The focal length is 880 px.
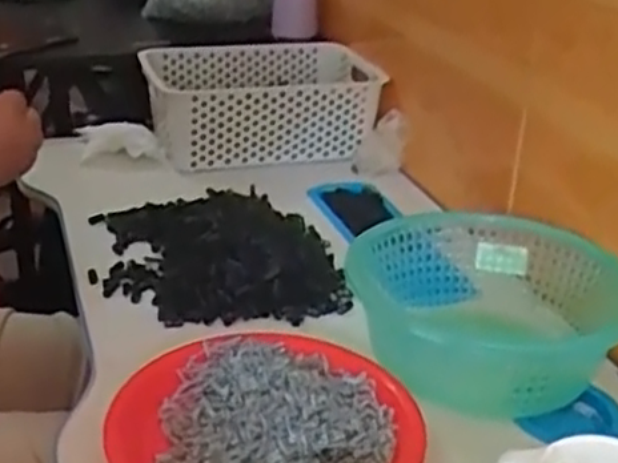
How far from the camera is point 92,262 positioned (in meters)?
0.911

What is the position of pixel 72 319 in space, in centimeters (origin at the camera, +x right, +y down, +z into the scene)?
(-28.6, 10.7, 106.0)

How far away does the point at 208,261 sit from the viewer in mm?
855

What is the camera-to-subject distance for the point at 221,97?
3.479 feet

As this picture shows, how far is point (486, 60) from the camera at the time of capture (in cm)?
103.6

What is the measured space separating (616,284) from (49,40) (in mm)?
865

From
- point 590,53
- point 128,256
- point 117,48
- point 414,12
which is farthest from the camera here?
point 117,48

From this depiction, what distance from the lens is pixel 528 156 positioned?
0.915 meters

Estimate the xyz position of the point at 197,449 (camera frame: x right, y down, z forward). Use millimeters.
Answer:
(-82, 161, 648)

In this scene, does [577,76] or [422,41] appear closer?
[577,76]

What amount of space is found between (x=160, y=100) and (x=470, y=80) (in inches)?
15.21

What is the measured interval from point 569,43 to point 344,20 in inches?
21.52

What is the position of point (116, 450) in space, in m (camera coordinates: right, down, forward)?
(-0.141, 0.161, 0.643)

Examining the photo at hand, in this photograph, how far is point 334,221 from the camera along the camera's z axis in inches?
43.13

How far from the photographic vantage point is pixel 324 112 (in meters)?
1.113

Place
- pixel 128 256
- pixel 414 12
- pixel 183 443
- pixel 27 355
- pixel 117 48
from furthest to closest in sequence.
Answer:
pixel 117 48
pixel 414 12
pixel 27 355
pixel 128 256
pixel 183 443

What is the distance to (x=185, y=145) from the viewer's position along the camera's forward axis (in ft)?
3.642

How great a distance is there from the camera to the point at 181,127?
1.093 meters

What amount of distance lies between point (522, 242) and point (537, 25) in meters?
0.211

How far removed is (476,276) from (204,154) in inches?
16.73

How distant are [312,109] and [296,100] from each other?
0.090ft

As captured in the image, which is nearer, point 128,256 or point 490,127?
point 128,256

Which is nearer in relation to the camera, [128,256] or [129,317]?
[129,317]
